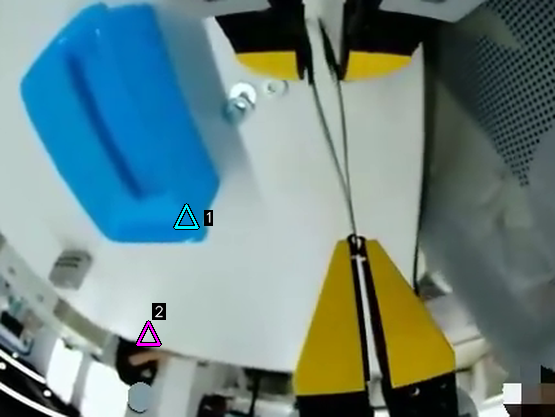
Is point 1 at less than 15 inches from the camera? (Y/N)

Y

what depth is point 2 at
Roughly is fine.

roughly 27 inches

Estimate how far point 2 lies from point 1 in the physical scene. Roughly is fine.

roughly 27 inches

